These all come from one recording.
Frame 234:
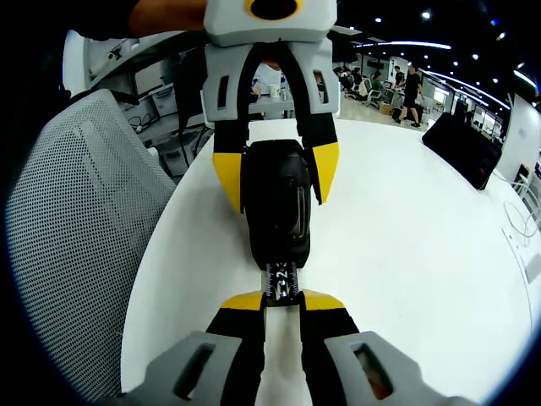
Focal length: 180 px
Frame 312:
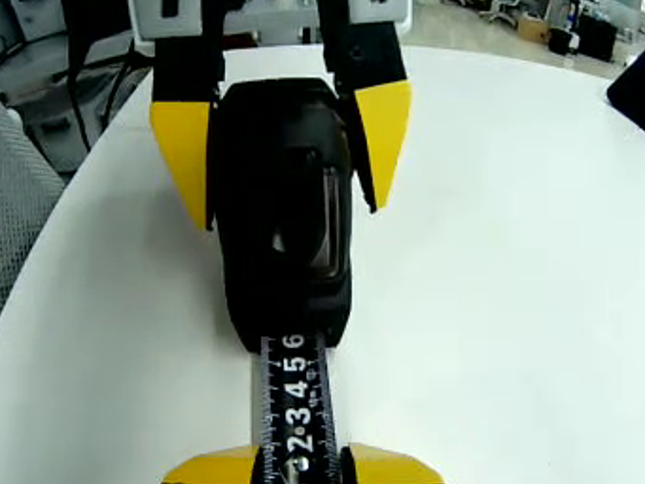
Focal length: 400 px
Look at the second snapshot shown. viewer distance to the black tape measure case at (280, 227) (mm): 120
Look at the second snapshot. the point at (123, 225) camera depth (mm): 205
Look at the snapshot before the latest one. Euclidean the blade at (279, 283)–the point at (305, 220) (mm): 50
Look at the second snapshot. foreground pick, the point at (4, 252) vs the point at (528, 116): point at (4, 252)
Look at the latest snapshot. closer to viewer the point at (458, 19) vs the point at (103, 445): point at (103, 445)
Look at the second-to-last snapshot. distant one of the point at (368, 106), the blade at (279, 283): point at (368, 106)
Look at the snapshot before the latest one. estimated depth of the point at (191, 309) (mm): 116
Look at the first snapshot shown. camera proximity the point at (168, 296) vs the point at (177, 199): point at (168, 296)
